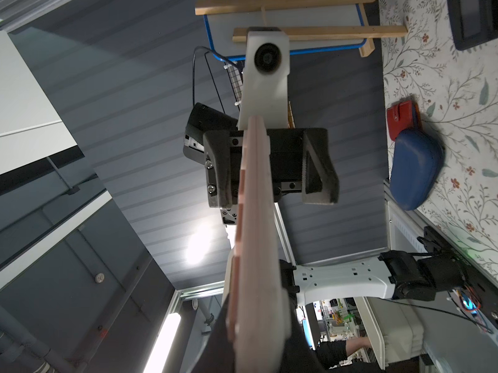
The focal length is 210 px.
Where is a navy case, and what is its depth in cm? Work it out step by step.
Pixel: (418, 158)
Edge pixels: (392, 167), (438, 173)
Span in pixels = sqrt((438 - 392)^2 + (173 - 167)^2) = 46 px
Actual span: about 9.4 cm
Depth = focal length * actual span / span in pixels = 210 * 9.4 / 46 = 42.9 cm
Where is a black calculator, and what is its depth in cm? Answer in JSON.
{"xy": [482, 20], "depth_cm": 22.6}
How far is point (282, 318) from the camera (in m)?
0.068
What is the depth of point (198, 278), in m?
0.916
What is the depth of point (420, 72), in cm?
39.8
